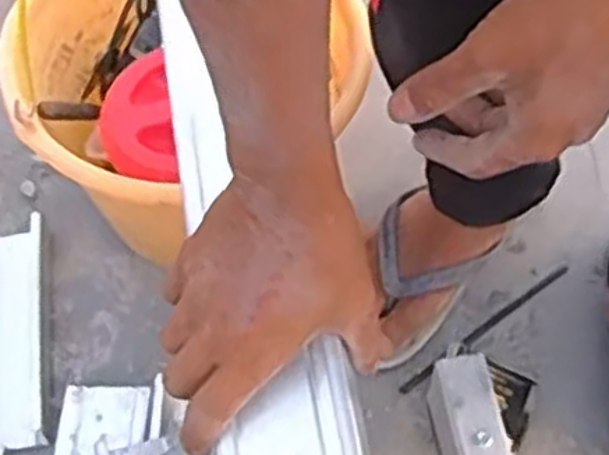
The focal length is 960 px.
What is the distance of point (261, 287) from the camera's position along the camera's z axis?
48.4 cm

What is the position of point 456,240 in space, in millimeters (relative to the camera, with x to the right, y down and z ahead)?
(135, 11, 855)

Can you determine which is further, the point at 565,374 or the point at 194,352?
the point at 565,374

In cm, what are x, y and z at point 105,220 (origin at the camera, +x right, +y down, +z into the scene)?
(-20.2, -0.7, 96.0)

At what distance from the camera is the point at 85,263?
92.0 centimetres

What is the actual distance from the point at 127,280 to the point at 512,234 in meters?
0.369

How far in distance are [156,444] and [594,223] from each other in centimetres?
45.2

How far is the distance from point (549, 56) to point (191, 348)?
0.236 m

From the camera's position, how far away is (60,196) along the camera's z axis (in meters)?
0.961

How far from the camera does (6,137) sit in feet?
3.261

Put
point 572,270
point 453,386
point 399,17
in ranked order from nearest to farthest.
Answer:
point 399,17 < point 453,386 < point 572,270

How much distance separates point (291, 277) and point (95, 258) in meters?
0.486

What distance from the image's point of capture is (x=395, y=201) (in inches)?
35.68

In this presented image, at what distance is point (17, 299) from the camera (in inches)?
34.68

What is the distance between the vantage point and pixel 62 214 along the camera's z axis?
3.116 ft

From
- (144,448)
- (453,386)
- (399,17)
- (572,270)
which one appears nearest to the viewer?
(399,17)

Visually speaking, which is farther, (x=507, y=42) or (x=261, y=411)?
(x=261, y=411)

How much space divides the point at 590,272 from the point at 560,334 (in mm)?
69

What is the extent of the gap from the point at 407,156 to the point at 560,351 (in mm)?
226

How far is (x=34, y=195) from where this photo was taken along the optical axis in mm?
958

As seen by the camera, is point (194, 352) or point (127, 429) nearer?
point (194, 352)

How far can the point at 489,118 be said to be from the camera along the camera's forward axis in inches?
19.93

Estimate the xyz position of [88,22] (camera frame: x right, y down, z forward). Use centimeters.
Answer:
(-20.0, -19.0, 87.8)
